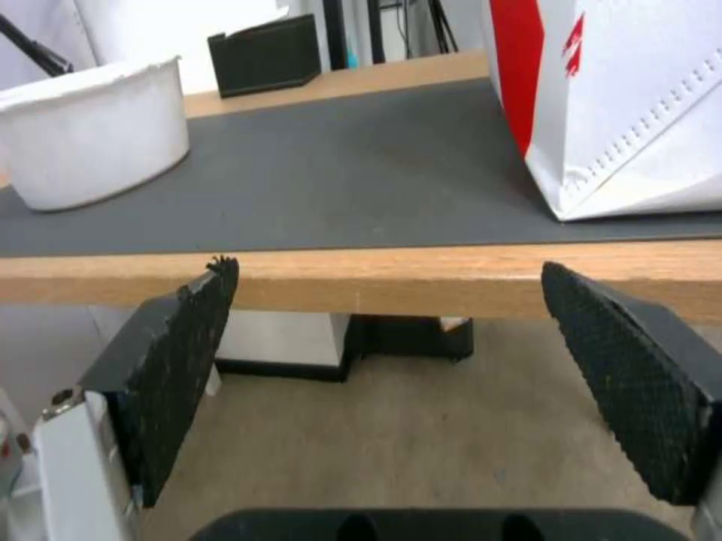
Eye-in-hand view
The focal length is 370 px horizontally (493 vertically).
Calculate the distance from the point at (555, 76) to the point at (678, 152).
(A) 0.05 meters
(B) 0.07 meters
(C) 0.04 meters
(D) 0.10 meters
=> B
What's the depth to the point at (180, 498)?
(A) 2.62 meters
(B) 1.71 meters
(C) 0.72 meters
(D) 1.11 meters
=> D
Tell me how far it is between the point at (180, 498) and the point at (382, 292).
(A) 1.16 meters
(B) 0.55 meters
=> A
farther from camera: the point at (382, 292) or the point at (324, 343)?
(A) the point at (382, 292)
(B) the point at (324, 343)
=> B
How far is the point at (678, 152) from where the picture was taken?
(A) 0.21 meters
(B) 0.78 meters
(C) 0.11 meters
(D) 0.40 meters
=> A
